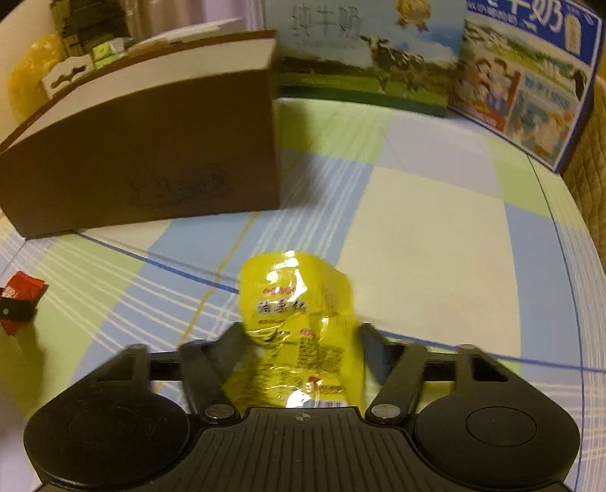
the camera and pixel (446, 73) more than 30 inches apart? no
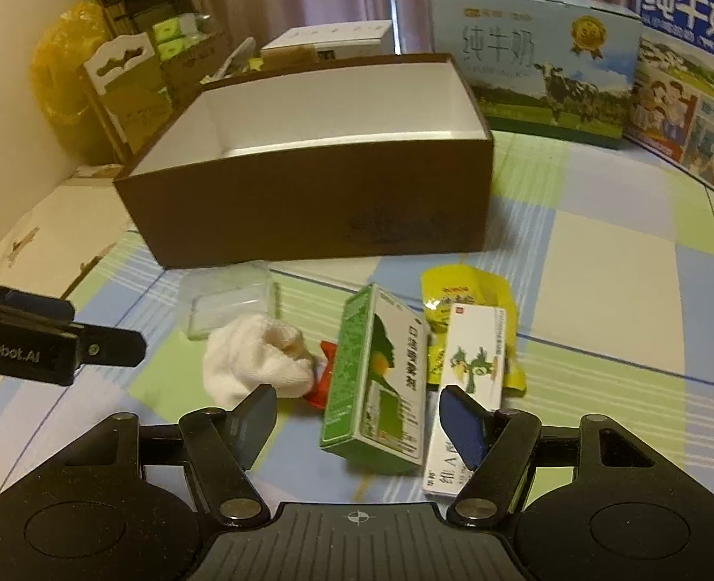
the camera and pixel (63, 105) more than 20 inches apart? yes
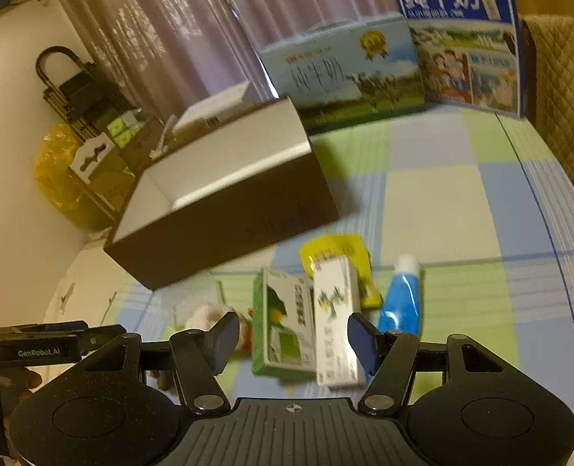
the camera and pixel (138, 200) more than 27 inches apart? no
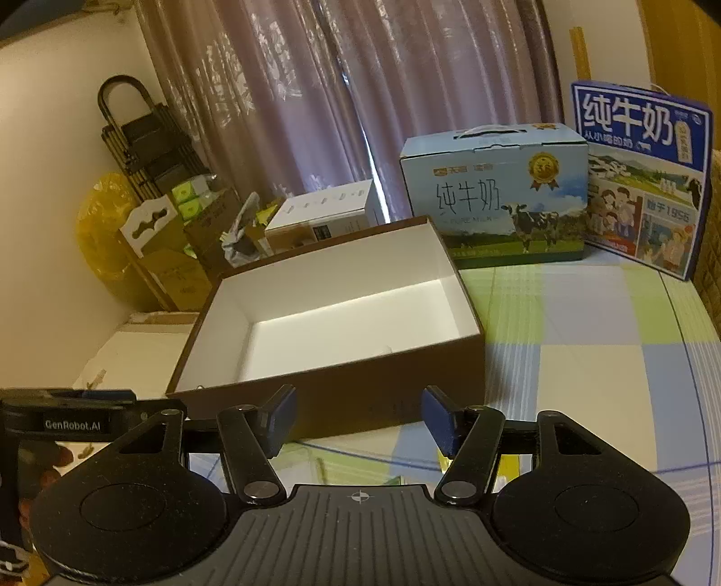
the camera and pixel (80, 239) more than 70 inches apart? no
